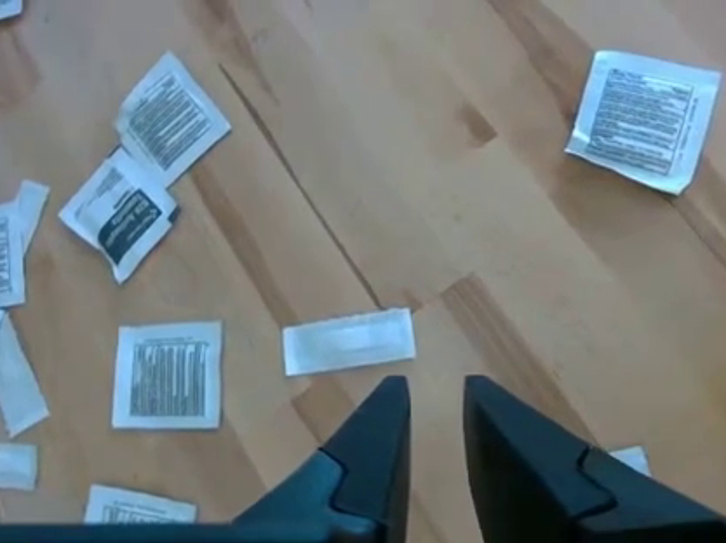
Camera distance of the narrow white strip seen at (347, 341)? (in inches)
10.0 in
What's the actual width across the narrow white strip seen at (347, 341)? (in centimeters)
2.3 cm
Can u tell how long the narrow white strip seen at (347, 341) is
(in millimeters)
60 mm
